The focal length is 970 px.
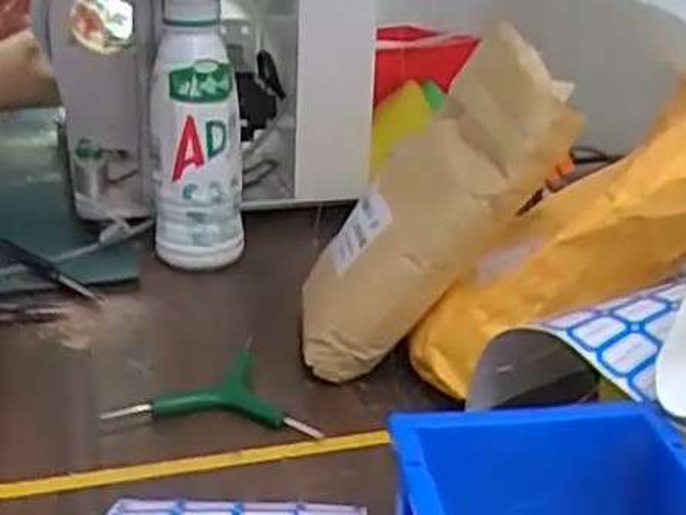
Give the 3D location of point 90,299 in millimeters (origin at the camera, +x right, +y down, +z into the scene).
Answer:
(-179, 30, 688)

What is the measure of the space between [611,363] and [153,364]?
0.971 ft

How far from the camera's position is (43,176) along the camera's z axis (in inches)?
36.98

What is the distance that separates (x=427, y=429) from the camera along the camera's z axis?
0.419 metres

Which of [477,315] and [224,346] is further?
[224,346]

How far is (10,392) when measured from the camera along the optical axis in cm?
58.3

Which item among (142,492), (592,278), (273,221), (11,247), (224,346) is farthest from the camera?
(273,221)

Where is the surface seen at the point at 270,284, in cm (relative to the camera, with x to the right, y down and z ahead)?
(-5.4, 2.0, 72.3)

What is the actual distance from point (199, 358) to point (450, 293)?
164mm

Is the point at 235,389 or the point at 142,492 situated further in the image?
the point at 235,389

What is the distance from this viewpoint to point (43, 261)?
0.731m

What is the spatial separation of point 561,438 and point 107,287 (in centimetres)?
40.1

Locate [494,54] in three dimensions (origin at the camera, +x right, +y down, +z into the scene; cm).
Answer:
(8.8, -11.8, 56.3)

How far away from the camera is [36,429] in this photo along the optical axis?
0.540m

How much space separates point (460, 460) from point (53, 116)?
0.718 metres

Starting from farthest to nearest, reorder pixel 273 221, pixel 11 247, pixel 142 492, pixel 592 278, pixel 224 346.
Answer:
pixel 273 221
pixel 11 247
pixel 224 346
pixel 592 278
pixel 142 492

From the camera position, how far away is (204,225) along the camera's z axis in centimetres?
73.6

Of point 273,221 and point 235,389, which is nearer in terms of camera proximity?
point 235,389

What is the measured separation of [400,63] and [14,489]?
81.3 cm

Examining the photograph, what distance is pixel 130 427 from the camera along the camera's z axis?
537 millimetres

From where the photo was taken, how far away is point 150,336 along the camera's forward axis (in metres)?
0.654

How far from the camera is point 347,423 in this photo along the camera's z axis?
581 millimetres

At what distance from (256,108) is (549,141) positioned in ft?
1.261
